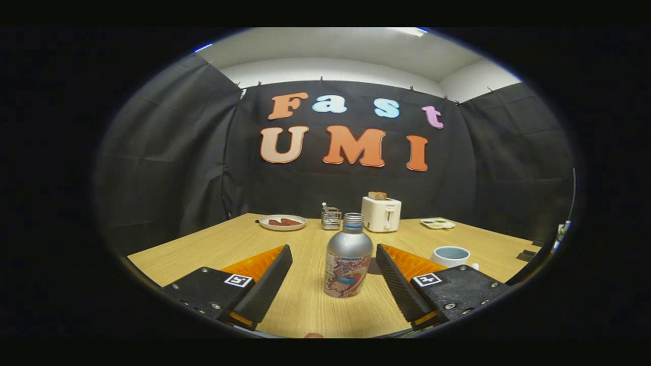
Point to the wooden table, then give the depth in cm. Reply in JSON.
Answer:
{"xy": [254, 239], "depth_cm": 49.2}

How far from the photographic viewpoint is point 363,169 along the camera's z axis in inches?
33.11

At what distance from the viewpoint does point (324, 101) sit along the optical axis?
0.838 metres

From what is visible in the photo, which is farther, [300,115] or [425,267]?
[300,115]

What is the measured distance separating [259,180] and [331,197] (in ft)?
1.394

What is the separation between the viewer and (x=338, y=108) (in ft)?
2.743

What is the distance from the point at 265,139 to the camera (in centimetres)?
86.7

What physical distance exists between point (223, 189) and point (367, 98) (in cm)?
105.7

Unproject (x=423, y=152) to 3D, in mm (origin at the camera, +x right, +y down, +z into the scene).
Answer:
(532, -242, 809)

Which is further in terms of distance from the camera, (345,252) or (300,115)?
(300,115)

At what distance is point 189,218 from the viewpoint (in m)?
0.630

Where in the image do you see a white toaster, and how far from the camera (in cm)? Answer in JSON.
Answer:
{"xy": [380, 213], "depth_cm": 58.6}

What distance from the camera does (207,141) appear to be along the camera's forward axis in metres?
0.709

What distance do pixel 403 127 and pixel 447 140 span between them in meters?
0.314

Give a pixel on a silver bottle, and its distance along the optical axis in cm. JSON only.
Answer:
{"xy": [349, 256], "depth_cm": 19.3}

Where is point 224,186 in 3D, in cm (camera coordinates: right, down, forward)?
(-62.8, -2.0, 85.6)

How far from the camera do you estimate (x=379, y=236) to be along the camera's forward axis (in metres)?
0.562

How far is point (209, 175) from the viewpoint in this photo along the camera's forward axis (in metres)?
0.767

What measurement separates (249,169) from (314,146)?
1.321 feet

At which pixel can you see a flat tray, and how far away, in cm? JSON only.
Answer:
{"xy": [437, 223], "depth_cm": 66.1}

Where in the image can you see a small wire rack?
(331, 217)

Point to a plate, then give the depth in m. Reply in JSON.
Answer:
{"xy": [283, 222], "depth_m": 0.686}

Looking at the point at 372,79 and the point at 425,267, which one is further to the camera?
the point at 372,79
